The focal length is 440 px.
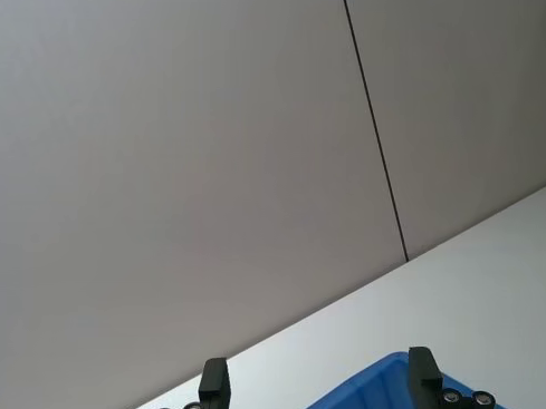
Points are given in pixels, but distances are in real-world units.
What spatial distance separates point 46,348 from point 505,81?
72.1 centimetres

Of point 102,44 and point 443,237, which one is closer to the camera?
point 102,44

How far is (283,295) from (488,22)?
1.643ft

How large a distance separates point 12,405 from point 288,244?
343mm

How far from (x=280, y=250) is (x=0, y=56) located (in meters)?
0.35

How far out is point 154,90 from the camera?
0.47 metres

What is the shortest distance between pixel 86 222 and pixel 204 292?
154 millimetres

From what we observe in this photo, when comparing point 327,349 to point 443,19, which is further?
point 443,19

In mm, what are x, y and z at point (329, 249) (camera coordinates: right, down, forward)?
(77, 60, 590)

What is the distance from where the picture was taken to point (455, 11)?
617 millimetres

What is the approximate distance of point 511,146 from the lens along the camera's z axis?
0.70 meters

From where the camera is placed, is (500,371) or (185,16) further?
(185,16)

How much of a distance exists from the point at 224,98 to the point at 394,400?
356 millimetres

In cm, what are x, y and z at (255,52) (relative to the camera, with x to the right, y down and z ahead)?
(-2.0, -17.5, 51.4)

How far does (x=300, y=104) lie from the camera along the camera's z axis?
545 mm

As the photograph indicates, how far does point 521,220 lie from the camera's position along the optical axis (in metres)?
0.66

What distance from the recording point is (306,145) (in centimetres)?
55.5

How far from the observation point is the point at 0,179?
0.43m

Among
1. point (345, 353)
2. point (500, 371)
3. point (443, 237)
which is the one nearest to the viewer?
point (500, 371)

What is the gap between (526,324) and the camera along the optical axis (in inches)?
17.07

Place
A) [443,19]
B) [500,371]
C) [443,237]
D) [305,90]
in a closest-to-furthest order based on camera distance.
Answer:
[500,371] < [305,90] < [443,19] < [443,237]

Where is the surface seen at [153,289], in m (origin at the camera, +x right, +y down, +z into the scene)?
(-0.134, 0.096, 0.499)

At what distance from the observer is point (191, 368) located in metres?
0.53
